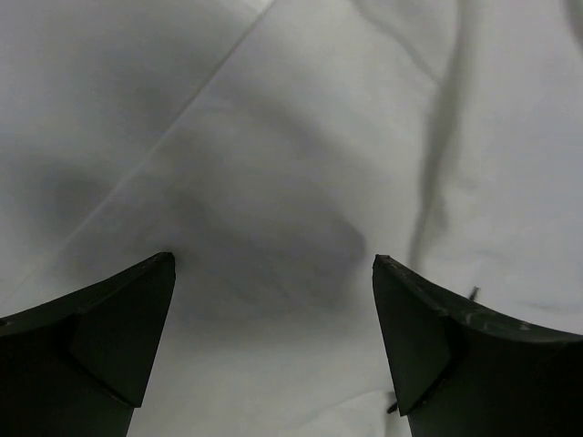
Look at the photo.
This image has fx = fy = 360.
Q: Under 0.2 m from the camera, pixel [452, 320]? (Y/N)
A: Y
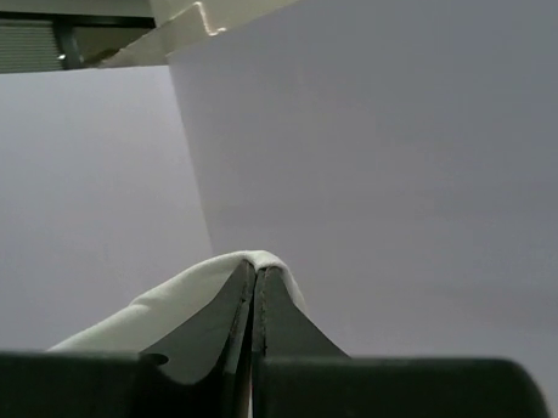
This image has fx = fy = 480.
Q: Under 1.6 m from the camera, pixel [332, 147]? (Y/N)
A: Y
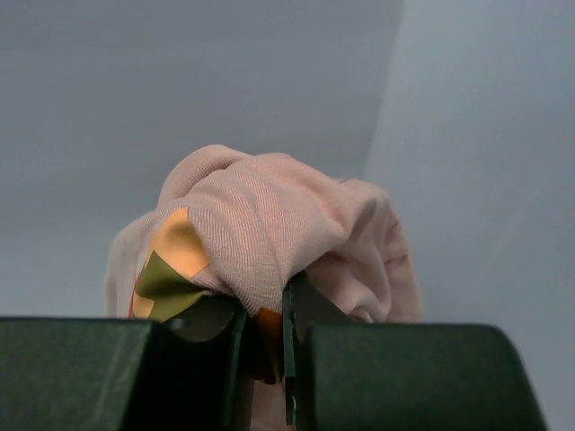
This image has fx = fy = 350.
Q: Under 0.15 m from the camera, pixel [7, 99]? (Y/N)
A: N
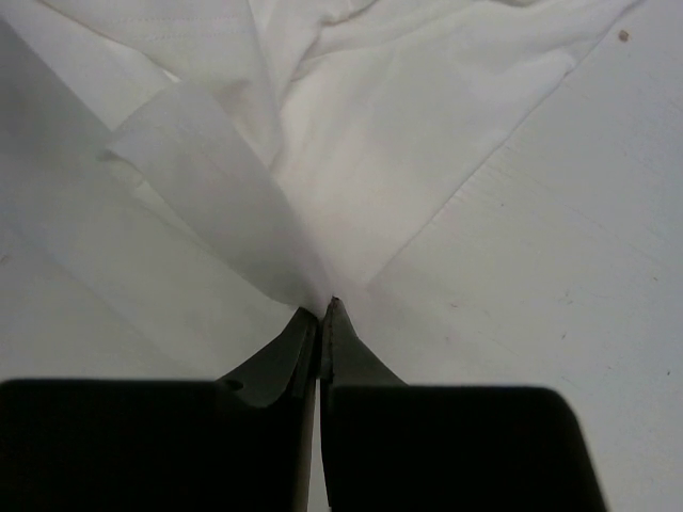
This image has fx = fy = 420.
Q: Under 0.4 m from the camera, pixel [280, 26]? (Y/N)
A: Y
